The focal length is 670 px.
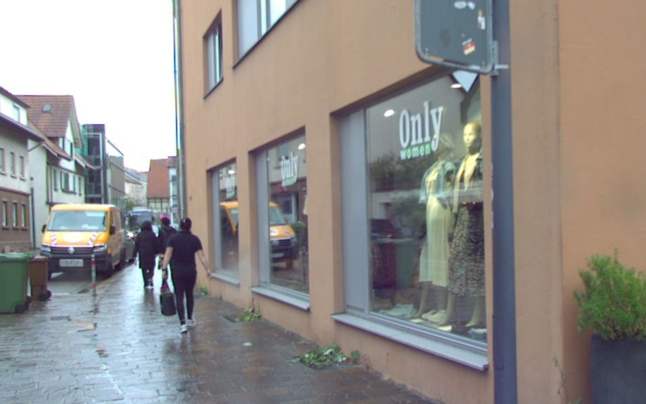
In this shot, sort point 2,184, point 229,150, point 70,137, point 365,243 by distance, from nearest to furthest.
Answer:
point 365,243 → point 229,150 → point 2,184 → point 70,137

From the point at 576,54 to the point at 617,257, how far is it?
1.15 meters

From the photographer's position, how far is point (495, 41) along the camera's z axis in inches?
164

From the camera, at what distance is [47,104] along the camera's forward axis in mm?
50990

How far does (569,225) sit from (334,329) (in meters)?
4.07

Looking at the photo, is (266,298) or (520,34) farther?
(266,298)

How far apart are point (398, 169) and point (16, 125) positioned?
3416cm

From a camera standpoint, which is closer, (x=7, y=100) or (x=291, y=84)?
(x=291, y=84)

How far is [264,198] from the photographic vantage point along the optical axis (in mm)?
10938

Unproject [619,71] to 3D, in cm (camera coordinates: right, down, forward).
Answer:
(176, -75, 409)

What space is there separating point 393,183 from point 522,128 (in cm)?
384

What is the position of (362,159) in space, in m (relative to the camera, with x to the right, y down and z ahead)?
(0.41, -0.43, 7.13)

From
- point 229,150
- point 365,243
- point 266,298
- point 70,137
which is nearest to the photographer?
point 365,243

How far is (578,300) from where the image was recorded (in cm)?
395

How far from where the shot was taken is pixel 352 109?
7.40 m

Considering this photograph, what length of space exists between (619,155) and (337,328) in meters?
4.16

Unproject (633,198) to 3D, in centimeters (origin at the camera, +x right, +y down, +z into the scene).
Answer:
(186, -1, 411)

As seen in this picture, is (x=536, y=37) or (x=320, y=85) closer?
(x=536, y=37)

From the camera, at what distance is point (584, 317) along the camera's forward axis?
155 inches

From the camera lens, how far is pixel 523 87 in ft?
13.6

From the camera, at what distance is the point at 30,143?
45465mm

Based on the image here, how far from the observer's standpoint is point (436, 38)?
3652 mm

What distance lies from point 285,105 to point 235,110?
9.54 feet
